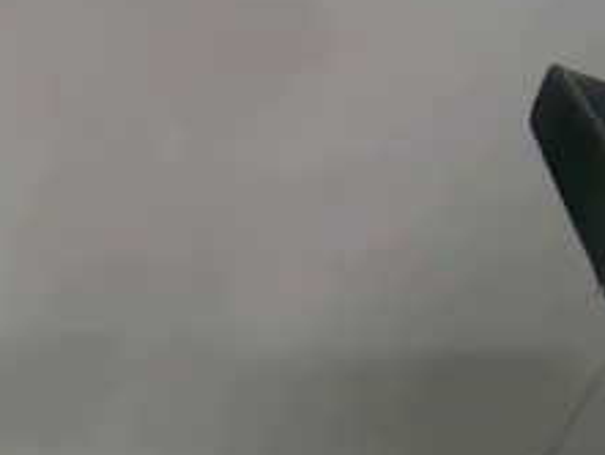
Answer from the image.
Q: The surface at (31, 94) from the surface at (91, 280), distance (millimeters)?
A: 115 mm.
Q: Determine the distance from the surface at (198, 78) to the surface at (321, 245). I need it in millimeters.
A: 113 mm.
Q: dist the surface at (310, 45) to the surface at (130, 9) (millimeters)?
A: 62 mm.
Q: i need the depth for the surface at (31, 94)
I need it in millimeters.
A: 292 mm.
Q: Say whether the surface at (310, 45) is located less than 500 mm from the camera that shot this. Write 1 for yes and 0 for no.
A: 1
Q: Need the camera-distance difference: the surface at (266, 385) minus the surface at (91, 280). I need it in millimeters.
A: 94 mm.
Q: which is deeper the surface at (130, 9) or the surface at (321, 245)
A: The surface at (321, 245).
Q: Let me know the depth of the surface at (198, 78). I need it in millimeters.
A: 297 mm.
